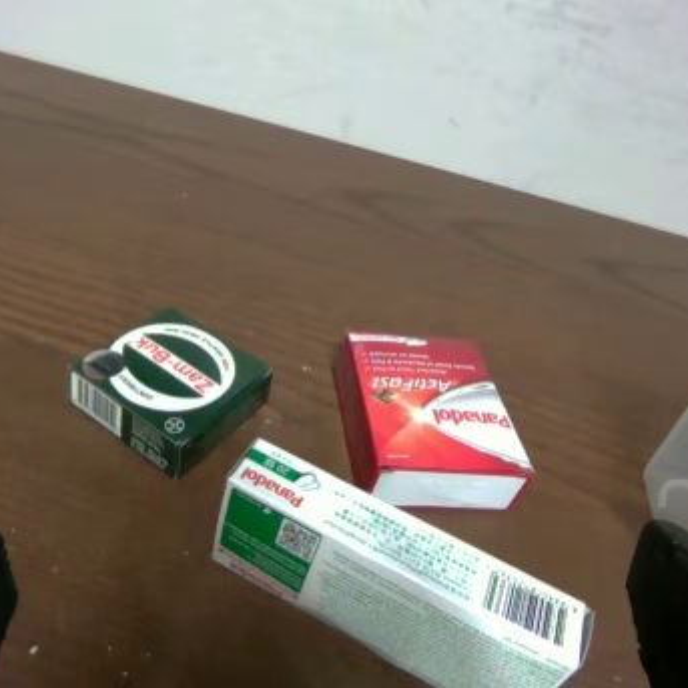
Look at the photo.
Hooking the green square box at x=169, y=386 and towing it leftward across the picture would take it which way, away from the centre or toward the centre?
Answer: away from the centre
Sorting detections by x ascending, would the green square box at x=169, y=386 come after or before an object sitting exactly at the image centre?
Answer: before
